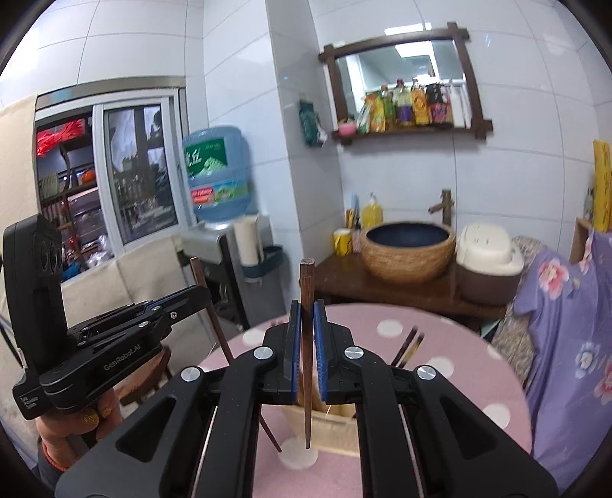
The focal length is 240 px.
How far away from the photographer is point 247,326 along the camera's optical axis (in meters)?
0.968

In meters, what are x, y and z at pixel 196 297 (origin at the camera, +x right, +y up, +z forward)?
(-0.082, -0.038, 0.159)

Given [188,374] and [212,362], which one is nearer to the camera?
[188,374]

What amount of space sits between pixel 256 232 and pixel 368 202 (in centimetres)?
61.1

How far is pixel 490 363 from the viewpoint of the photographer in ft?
1.195

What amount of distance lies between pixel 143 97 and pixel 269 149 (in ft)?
2.307

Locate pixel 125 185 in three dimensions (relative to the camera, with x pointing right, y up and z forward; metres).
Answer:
(-0.831, 0.284, 0.817)

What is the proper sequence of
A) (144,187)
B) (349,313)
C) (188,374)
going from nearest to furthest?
(188,374)
(349,313)
(144,187)

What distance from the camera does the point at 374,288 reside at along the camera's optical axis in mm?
796

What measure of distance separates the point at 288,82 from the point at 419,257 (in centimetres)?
84.2

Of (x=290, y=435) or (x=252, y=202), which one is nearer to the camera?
(x=290, y=435)

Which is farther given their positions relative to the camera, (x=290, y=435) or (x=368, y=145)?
(x=368, y=145)

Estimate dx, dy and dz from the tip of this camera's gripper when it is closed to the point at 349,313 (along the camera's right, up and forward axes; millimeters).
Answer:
(126, -164, 552)

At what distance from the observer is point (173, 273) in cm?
98.3

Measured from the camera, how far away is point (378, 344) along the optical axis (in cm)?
53.7

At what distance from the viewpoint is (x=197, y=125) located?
100.1 cm

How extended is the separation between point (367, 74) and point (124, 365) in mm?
1279

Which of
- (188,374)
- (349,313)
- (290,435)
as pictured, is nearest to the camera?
(188,374)

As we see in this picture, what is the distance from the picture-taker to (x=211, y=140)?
77.3cm

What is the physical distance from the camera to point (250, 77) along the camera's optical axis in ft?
2.634

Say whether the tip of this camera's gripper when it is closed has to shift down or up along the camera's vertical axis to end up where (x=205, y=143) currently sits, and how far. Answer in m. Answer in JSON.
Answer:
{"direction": "up", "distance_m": 0.427}

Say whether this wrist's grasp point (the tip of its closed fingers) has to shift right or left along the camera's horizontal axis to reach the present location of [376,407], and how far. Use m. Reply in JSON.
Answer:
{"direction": "right", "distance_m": 0.019}

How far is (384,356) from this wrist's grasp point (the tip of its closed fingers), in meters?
0.462

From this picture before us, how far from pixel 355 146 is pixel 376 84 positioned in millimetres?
349

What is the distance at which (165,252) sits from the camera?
95.0 cm

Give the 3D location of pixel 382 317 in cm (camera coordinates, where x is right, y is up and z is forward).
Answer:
(21.8, -20.3, 63.4)

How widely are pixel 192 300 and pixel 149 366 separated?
0.574m
